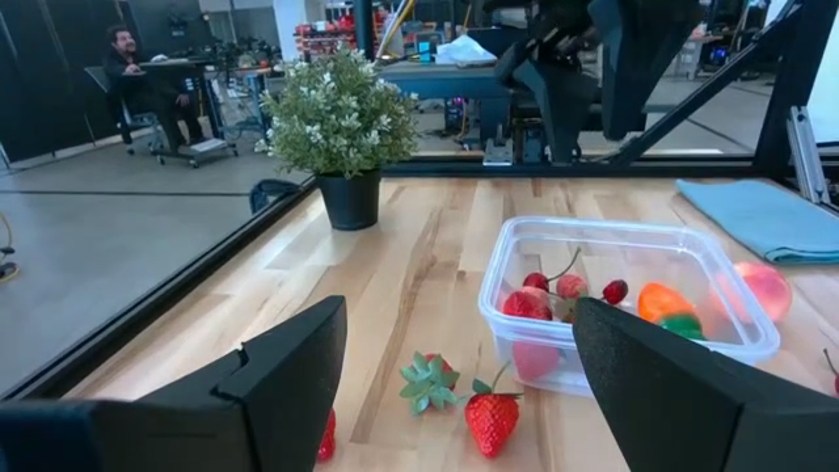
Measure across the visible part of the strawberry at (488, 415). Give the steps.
Real span ≈ 3.3 cm
Edge pixels: (468, 426), (516, 402)
Span in the image = sqrt((516 - 468)^2 + (426 - 402)^2) = 54 px
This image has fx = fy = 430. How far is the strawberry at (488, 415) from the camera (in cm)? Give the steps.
Distance = focal length * real span / span in the image = 430 * 3.3 / 54 = 26.3 cm
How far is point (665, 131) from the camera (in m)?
0.687
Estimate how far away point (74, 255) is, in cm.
229.6
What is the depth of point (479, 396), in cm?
27.1
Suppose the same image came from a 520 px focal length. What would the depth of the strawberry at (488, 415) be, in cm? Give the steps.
Distance = focal length * real span / span in the image = 520 * 3.3 / 54 = 31.8 cm
